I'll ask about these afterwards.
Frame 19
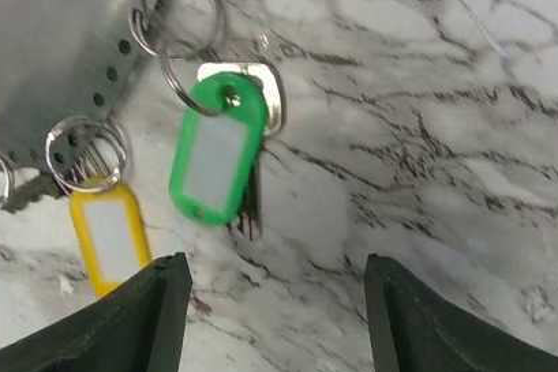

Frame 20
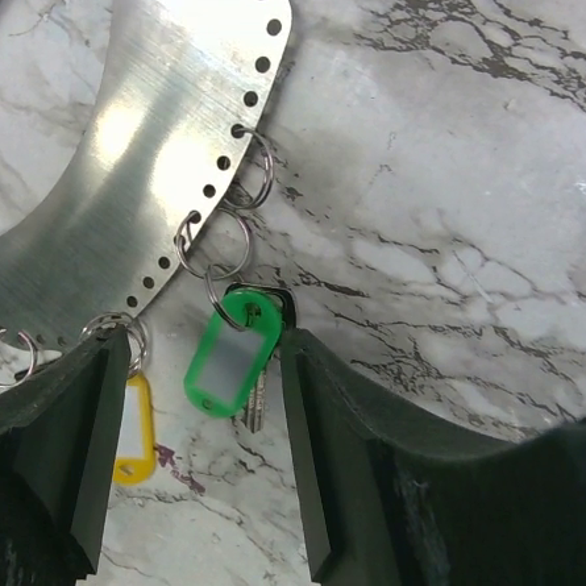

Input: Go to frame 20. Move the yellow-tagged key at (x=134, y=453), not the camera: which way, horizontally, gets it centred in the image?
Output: right
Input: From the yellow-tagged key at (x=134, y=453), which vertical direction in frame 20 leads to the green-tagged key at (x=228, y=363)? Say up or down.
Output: up
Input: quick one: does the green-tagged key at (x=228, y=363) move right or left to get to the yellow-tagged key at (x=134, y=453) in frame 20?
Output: left
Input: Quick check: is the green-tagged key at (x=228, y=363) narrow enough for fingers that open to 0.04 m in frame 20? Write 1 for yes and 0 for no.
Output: 1
